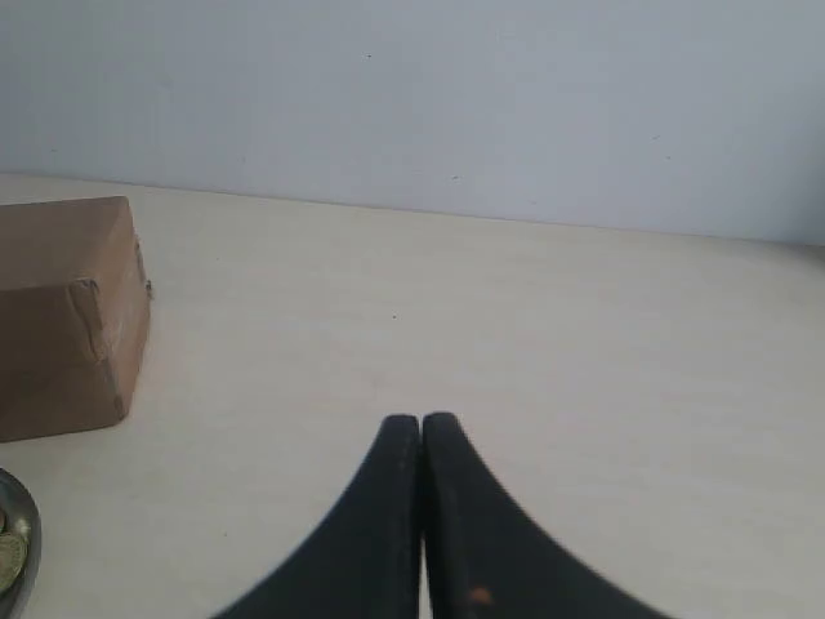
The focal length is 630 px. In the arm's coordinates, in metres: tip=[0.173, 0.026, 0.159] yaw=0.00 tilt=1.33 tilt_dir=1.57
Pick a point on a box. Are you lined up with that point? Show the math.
Box: pixel (65, 316)
Spot straight below the gripper: below the picture
Error right in the picture ≈ -0.190 m
Error up in the picture ≈ 0.209 m
Picture right, in the arm's axes = (cos(yaw), sin(yaw)) = (cos(0.00), sin(0.00)) = (1.000, 0.000)
Picture up, in the arm's axes = (-sin(yaw), cos(yaw)) = (0.000, 1.000)
Move = error right × picture right + error up × picture up = -0.190 × (1.000, 0.000) + 0.209 × (0.000, 1.000) = (-0.190, 0.209) m
Target = tip + move = (0.173, 0.026) + (-0.190, 0.209) = (-0.017, 0.235) m
Distance to move = √((-0.190)² + 0.209²) = 0.282 m
Lined up (within 0.02 m)? 0.282 ≥ 0.02, so no
